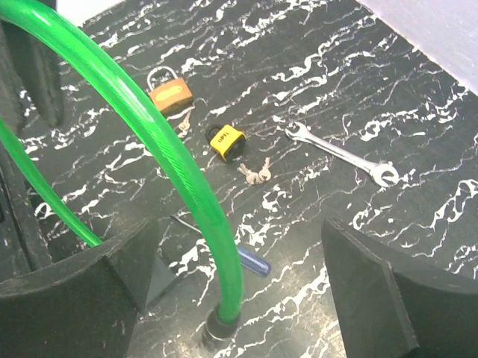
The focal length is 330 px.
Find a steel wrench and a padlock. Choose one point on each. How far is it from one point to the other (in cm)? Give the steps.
Steel wrench: at (382, 171), depth ≈ 48.1 cm
Padlock: at (172, 97), depth ≈ 55.9 cm
Offset across the image ≈ 35.3 cm
Depth offset = 55.9 − 48.1 = 7.8 cm
Straight-line distance = √(offset across the image² + depth offset²) = √(35.3² + 7.8²) = 36.2 cm
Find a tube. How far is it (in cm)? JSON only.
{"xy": [27, 14], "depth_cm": 12.1}
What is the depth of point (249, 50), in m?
0.608
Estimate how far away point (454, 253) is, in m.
0.428
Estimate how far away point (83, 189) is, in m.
0.525
